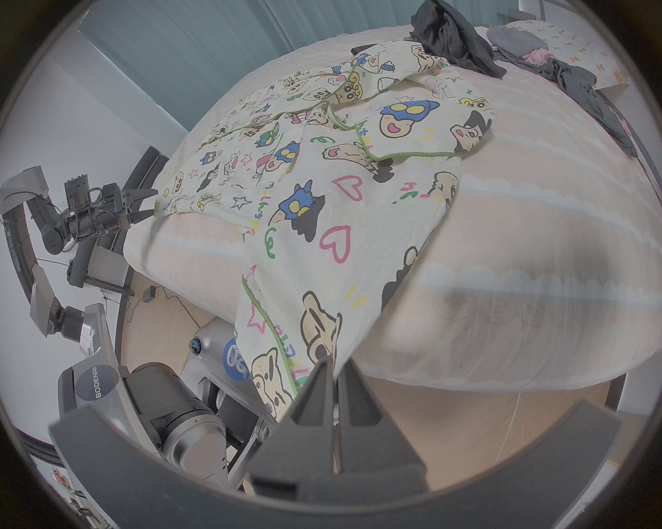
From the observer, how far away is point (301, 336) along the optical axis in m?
0.105

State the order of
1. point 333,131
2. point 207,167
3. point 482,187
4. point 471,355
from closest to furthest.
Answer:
1. point 471,355
2. point 482,187
3. point 333,131
4. point 207,167

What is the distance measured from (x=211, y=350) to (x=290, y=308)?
386mm

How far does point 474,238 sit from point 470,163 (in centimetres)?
7.6

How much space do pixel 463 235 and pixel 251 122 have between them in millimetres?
408

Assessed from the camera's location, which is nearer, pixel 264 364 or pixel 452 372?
pixel 452 372

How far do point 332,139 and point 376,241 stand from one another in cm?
12.1

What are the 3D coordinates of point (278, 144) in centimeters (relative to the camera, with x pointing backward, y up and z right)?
(-21.0, 16.6, -7.1)

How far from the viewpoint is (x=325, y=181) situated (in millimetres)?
123

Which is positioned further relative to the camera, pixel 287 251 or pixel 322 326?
pixel 287 251

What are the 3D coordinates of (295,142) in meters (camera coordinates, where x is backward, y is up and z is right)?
(-0.194, 0.155, -0.044)

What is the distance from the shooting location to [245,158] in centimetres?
23.1

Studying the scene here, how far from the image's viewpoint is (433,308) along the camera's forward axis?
0.102 meters

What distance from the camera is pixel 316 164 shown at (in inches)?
5.27

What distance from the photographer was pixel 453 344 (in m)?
0.092

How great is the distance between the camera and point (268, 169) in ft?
0.639

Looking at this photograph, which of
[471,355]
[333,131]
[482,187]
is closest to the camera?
[471,355]

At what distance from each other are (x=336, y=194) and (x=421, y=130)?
106 mm

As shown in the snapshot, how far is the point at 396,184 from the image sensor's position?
0.390 ft

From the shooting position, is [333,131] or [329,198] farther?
[333,131]

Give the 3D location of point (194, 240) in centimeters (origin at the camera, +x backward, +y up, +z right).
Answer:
(-21.3, 3.4, -19.1)

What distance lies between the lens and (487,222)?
0.102 metres

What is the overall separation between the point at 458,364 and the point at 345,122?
0.883 ft
